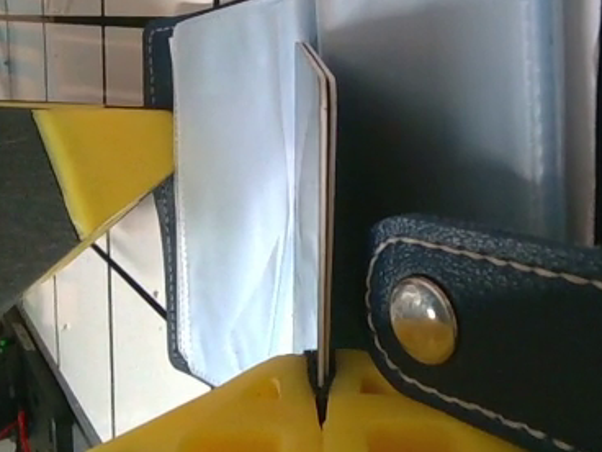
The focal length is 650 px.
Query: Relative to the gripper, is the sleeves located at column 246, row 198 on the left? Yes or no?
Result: Yes
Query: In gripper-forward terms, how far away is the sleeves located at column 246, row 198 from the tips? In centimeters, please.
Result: 5.7 cm
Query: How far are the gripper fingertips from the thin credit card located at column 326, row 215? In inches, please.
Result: 1.2 in
